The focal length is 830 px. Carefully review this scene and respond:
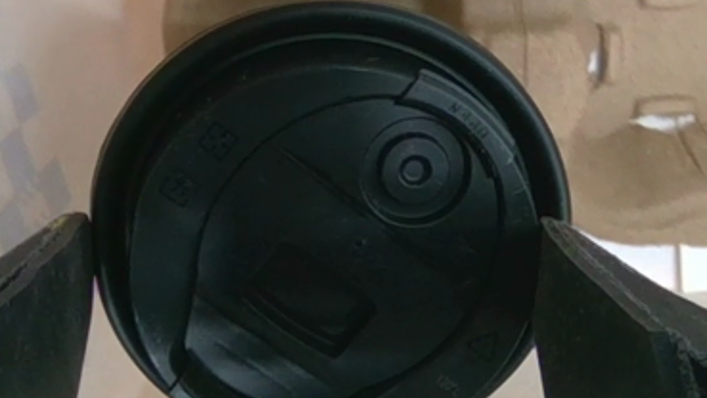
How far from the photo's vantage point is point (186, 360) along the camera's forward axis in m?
0.143

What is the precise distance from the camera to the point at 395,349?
145 mm

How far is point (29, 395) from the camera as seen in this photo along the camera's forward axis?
110 millimetres

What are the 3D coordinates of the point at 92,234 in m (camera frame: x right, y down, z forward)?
(-0.044, 0.006, 0.139)

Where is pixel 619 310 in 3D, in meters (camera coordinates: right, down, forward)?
(0.033, 0.014, 0.106)

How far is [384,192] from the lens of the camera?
13.8cm

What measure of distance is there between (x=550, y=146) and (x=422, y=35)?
3.0 cm

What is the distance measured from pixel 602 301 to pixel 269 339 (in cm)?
5.8

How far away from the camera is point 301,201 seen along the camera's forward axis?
0.136m

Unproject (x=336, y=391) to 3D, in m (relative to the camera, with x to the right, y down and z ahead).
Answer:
(-0.003, 0.033, 0.147)

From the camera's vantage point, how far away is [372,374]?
146 millimetres

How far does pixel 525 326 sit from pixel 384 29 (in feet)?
0.187

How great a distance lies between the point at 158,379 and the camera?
0.144m

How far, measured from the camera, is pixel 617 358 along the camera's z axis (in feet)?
0.351

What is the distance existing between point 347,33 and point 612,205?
12.3 centimetres

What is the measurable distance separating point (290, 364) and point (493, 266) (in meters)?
0.039

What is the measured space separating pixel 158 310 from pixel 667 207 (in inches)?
6.05

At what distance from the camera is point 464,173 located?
13.8cm
